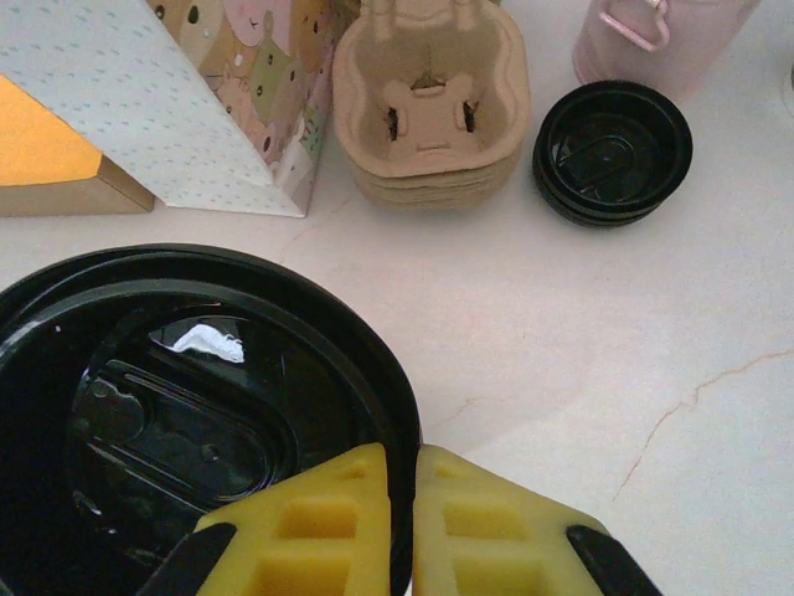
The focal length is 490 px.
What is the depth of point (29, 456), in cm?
9.7
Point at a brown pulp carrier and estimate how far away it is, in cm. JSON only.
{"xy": [428, 106], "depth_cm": 30.7}
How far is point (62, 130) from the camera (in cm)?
37.4
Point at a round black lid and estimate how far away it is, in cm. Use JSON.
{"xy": [186, 410], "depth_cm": 10.8}
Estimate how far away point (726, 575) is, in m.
0.277
